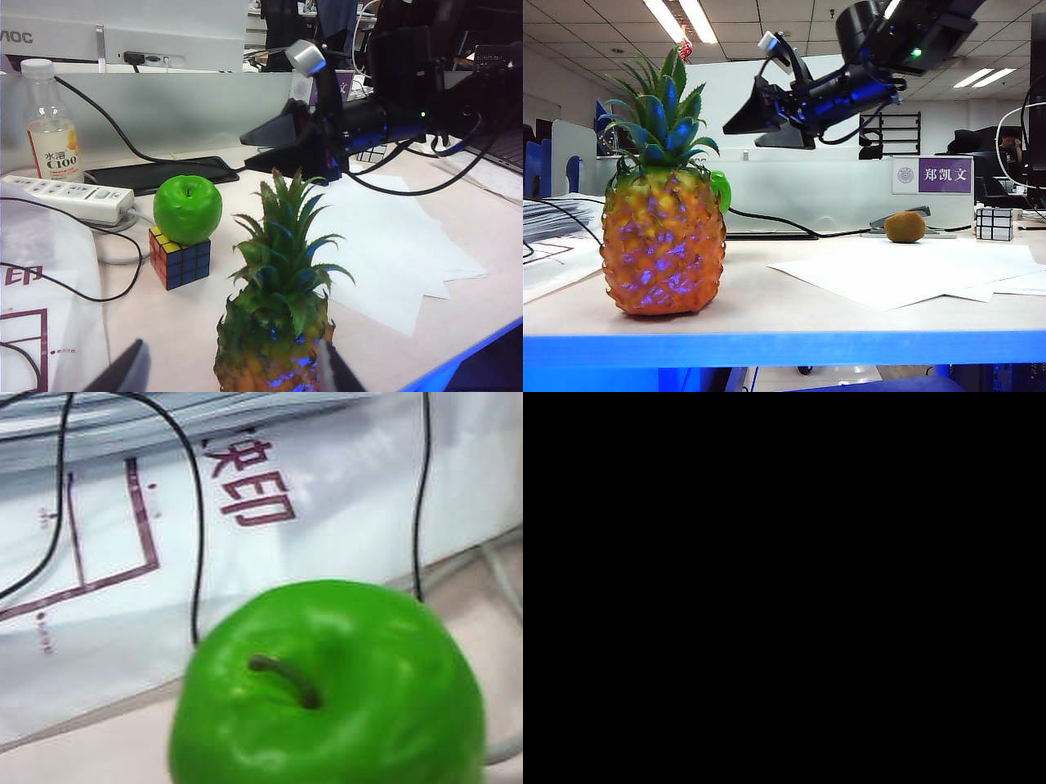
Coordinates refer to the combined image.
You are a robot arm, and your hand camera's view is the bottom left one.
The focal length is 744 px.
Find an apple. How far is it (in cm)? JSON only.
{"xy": [326, 747], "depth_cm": 16.0}
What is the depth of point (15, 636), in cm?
32.9
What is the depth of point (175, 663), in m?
0.32
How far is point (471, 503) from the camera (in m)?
0.34
